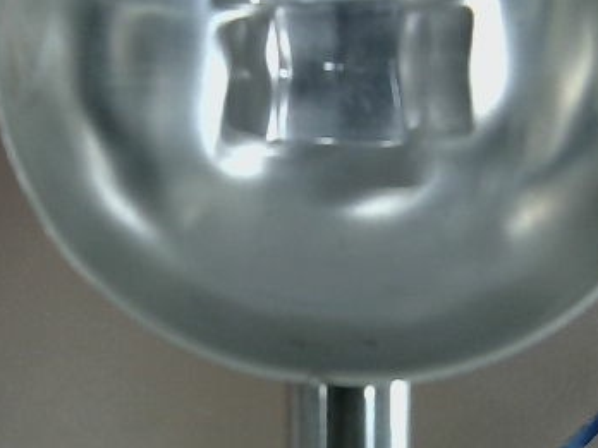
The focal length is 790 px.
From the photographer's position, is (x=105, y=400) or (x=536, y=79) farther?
(x=105, y=400)

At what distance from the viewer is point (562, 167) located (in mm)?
132

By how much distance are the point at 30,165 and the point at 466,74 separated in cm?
6.8

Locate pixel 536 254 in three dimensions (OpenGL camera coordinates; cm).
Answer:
(3.7, -0.5, -12.5)

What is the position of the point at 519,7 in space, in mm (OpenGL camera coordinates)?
(34, 33, -127)

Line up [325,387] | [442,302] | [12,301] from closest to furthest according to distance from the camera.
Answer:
[325,387], [442,302], [12,301]

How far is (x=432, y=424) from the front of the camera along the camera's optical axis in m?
0.371

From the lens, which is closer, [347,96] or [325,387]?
[325,387]

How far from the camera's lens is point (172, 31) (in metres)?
0.117

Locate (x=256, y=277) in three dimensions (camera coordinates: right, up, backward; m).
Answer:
(-0.006, -0.008, -0.113)

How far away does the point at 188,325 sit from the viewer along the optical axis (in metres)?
0.115

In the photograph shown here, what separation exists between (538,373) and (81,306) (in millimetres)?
206

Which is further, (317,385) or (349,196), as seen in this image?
(349,196)

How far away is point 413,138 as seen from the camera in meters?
0.117

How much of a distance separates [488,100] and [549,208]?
20mm

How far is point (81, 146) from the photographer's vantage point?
12.0 cm

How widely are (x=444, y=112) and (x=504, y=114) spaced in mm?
13

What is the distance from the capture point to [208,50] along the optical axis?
4.61 inches

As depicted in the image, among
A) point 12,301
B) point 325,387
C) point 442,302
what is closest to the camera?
point 325,387

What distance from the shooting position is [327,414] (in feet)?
0.270

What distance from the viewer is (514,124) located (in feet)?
0.421

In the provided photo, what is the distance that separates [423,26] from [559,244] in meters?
0.041
